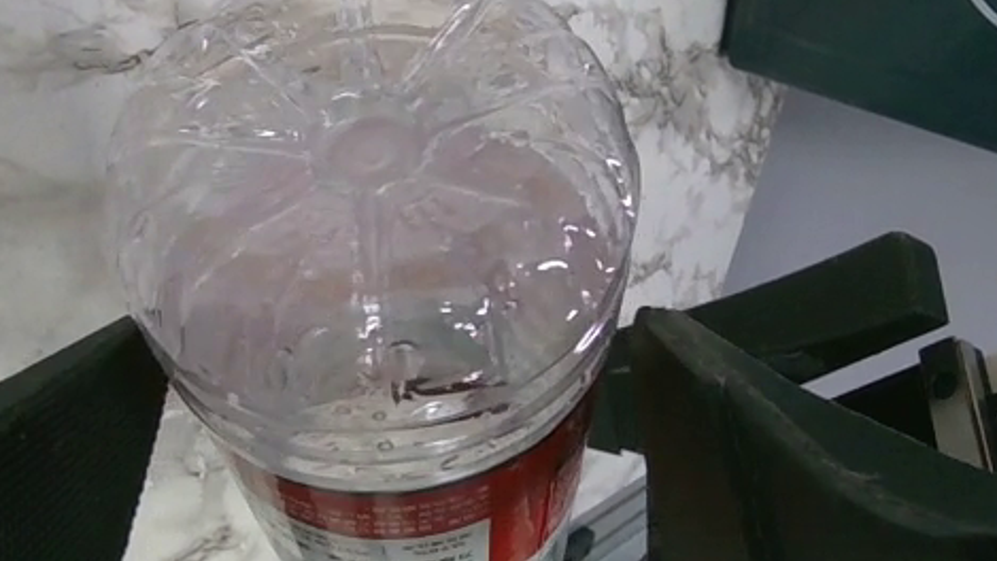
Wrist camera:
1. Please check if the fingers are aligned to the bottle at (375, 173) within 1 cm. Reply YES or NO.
NO
